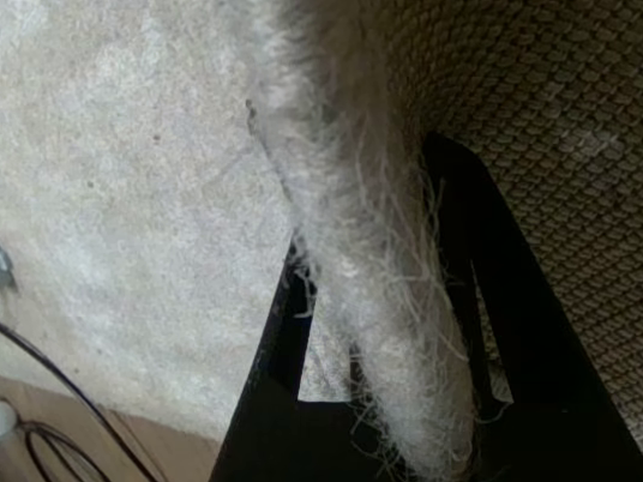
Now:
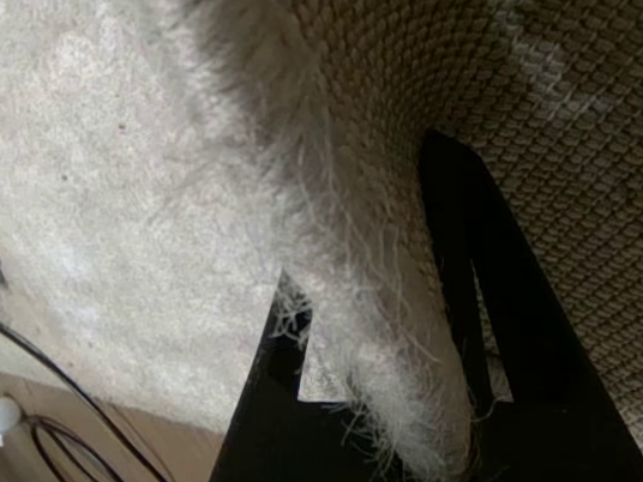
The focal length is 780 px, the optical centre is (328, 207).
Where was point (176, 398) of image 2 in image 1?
[185, 408]
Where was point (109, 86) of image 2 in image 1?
[147, 98]
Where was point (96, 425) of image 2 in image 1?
[96, 432]
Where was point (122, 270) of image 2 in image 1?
[141, 278]
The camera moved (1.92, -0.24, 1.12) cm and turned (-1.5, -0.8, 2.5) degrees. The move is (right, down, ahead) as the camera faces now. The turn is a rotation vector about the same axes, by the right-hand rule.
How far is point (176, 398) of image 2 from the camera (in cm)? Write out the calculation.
Same point in image 1: (185, 408)
Lens distortion: small
Without the rotation = (185, 408) rotated by (1.5, 0.8, -2.5) degrees = (205, 392)
Parallax in x = 205 − 176 = 29 px
Pixels from centre = 205 − 328 = -123 px
Depth = (focal length × move right − pixels from centre × move ahead) / parallax = (780 × 1.92 − (-123) × 1.12) / 29 = (1497.6 − (-137.76)) / 29 = 1635.36 / 29 = 56.4 cm
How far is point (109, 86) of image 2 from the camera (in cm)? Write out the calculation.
Same point in image 1: (147, 98)
Lens distortion: small
Without the rotation = (147, 98) rotated by (1.5, 0.8, -2.5) degrees = (153, 85)
Parallax in x = 153 − 109 = 44 px
Pixels from centre = 153 − 328 = -175 px
Depth = (focal length × move right − pixels from centre × move ahead) / parallax = (780 × 1.92 − (-175) × 1.12) / 44 = (1497.6 − (-196)) / 44 = 1693.6 / 44 = 38.5 cm
